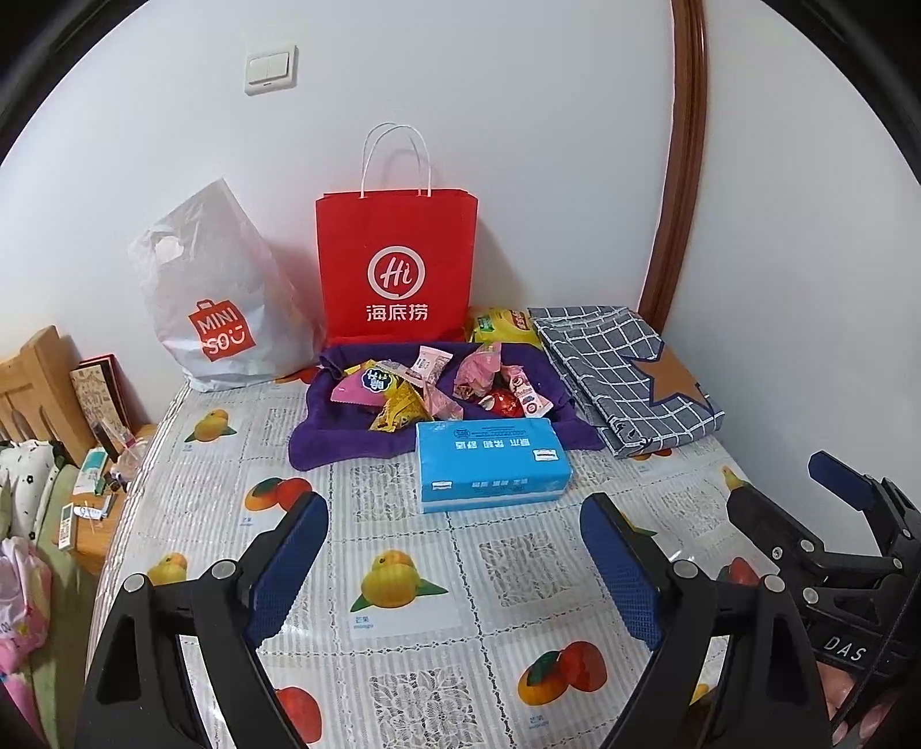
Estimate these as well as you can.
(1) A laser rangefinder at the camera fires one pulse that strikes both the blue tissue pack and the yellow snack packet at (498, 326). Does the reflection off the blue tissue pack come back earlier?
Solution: yes
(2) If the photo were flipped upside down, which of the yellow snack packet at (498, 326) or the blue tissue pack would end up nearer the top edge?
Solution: the blue tissue pack
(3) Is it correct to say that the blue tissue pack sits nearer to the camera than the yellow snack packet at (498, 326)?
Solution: yes
